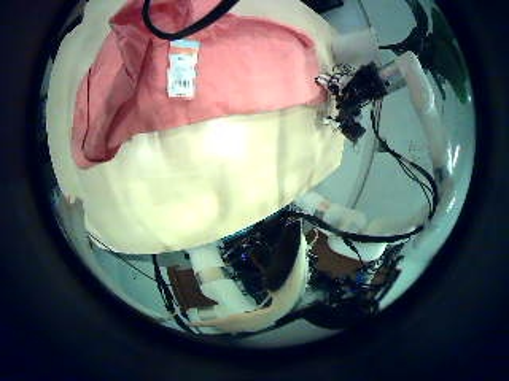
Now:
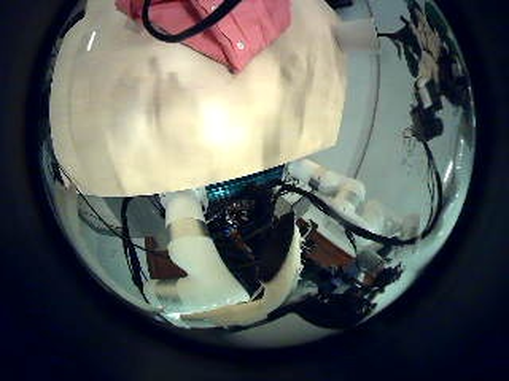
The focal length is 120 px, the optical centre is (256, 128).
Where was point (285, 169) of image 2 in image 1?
[291, 203]
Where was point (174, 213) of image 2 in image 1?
[200, 264]
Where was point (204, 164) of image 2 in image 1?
[217, 227]
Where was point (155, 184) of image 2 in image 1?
[179, 245]
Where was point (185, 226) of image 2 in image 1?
[211, 272]
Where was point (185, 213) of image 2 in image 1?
[210, 263]
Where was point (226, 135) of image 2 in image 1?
[232, 204]
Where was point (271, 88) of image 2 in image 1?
[268, 151]
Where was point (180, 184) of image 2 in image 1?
[200, 242]
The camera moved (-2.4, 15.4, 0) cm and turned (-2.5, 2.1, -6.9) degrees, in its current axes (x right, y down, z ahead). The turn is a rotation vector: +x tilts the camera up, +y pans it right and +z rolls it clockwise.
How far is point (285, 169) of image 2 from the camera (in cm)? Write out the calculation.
Match in image 1: (291, 203)
Lens distortion: too large to triangulate
Depth ≈ 49.6 cm
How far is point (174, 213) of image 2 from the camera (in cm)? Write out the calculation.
Match in image 1: (200, 264)
Lens distortion: too large to triangulate
Depth ≈ 18.6 cm
